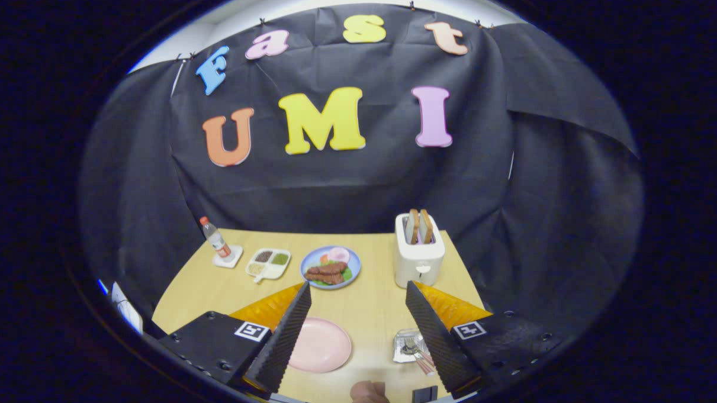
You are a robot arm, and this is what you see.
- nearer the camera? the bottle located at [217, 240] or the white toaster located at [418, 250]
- The white toaster
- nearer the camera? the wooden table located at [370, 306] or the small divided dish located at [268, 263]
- The wooden table
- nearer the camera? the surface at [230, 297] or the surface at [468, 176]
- The surface at [230, 297]
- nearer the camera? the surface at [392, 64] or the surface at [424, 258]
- The surface at [424, 258]
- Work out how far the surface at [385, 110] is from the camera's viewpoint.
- 682 mm
